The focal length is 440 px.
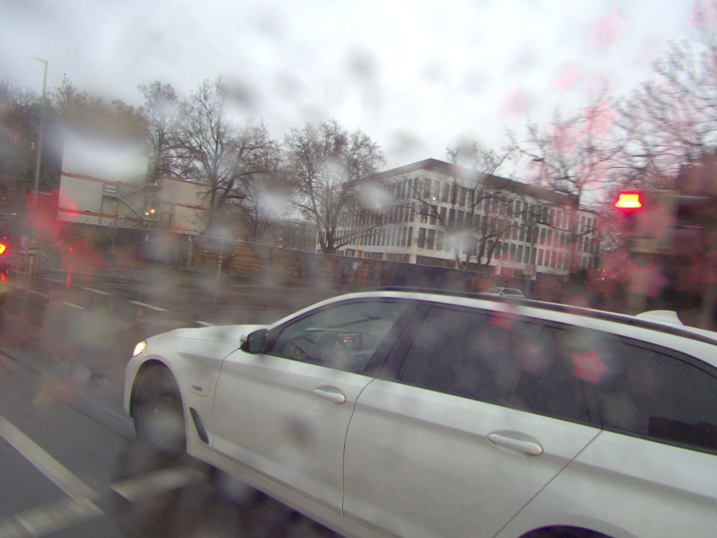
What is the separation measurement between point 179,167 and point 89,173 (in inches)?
872

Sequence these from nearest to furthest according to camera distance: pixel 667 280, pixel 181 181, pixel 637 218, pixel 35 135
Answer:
pixel 637 218
pixel 35 135
pixel 667 280
pixel 181 181

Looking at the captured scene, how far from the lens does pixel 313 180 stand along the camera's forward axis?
52432 mm

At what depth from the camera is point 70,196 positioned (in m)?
38.4

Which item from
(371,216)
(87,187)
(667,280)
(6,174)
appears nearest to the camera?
(6,174)

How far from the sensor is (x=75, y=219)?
38617 millimetres

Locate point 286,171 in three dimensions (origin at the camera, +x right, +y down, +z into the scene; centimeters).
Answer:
(-443, -578, 2798)

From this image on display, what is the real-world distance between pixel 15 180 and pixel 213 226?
63.7 feet

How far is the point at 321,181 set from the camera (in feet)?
171

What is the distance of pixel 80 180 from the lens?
3865 centimetres

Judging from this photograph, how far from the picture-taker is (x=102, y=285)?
3332 centimetres

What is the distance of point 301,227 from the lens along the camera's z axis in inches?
2713

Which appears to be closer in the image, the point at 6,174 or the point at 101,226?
the point at 6,174

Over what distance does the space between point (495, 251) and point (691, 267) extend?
26246 millimetres

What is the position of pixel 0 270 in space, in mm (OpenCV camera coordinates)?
(-6036, 37, 7892)

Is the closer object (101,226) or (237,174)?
(237,174)

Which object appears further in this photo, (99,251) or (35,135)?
(99,251)

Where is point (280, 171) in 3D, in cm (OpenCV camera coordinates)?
(-477, -582, 2791)

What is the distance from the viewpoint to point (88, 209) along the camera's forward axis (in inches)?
1537

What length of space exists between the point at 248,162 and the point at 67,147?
22.5m

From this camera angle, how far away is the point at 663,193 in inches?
224

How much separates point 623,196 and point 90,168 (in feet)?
140

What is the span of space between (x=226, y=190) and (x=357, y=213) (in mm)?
10559
